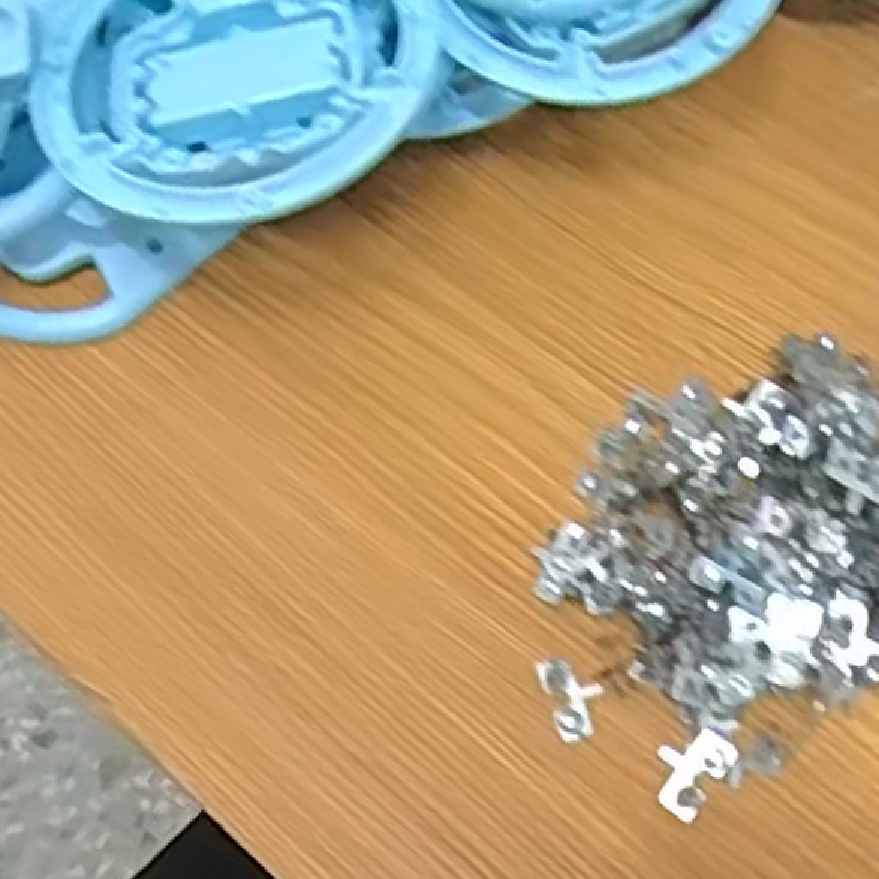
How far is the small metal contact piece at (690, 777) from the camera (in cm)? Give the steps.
Edges: (721, 732), (661, 807)
Physical size ≈ 2.3 cm
Apparent size = sqrt((721 - 661)^2 + (807 - 732)^2) = 96 px
Focal length ≈ 1170 px
Depth = focal length * physical size / apparent size = 1170 * 2.3 / 96 = 28.0 cm
